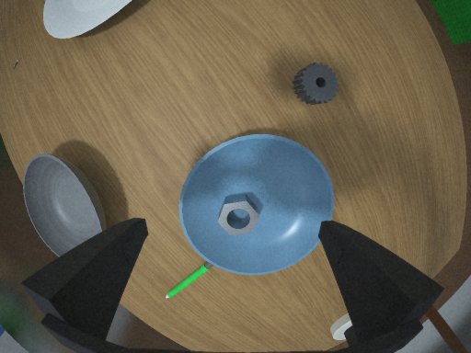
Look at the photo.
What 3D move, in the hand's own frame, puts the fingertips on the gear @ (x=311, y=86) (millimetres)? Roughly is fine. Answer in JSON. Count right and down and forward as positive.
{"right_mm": 60, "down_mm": -89, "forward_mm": 53}
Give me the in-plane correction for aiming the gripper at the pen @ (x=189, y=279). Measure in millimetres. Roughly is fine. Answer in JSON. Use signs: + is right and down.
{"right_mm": -52, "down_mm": 115}
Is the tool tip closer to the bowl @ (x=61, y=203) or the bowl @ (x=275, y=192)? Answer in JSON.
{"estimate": "bowl @ (x=275, y=192)"}
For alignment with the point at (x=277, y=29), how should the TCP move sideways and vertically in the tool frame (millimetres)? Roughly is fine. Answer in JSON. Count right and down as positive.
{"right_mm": 39, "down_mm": -146}
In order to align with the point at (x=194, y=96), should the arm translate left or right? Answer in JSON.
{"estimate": "left"}
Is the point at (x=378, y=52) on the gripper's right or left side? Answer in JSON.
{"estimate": "right"}
